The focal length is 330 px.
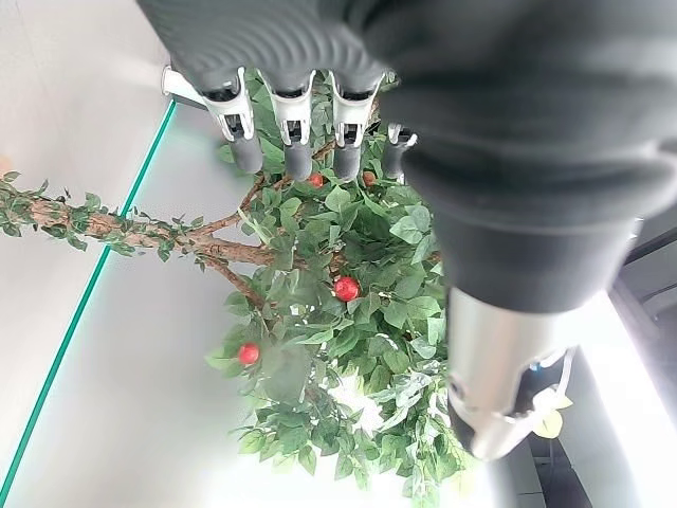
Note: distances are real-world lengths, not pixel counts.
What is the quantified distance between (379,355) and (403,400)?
0.12 metres

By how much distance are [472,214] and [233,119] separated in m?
0.11

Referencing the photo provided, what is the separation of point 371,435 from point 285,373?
0.24 meters

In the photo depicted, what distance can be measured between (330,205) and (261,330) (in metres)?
0.34

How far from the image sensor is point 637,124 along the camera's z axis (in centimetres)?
4.9

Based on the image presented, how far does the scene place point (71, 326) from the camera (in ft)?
3.78

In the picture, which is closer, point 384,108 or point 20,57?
point 384,108

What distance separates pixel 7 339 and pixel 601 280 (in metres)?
1.22

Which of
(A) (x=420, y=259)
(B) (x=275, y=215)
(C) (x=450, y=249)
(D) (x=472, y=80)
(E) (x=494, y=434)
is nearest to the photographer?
(D) (x=472, y=80)

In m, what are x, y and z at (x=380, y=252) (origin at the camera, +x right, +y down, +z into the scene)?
(0.069, -0.049, 0.678)

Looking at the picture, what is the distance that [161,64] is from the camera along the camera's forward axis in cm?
182.1

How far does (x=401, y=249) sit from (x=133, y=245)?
0.57m

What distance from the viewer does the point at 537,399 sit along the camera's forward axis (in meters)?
0.09

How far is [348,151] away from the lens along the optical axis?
0.17 metres

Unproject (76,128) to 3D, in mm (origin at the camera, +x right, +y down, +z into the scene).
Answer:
(-863, -475, 1054)

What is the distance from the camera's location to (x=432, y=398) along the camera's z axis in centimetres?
66.7

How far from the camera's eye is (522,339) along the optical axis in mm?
76

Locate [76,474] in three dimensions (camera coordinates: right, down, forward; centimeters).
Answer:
(-78.0, 57.1, 95.4)

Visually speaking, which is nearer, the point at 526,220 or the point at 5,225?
the point at 526,220

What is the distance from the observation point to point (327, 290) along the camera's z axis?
0.68m

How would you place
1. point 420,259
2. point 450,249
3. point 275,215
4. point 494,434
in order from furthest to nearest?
point 275,215
point 420,259
point 494,434
point 450,249

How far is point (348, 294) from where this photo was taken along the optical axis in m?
0.63
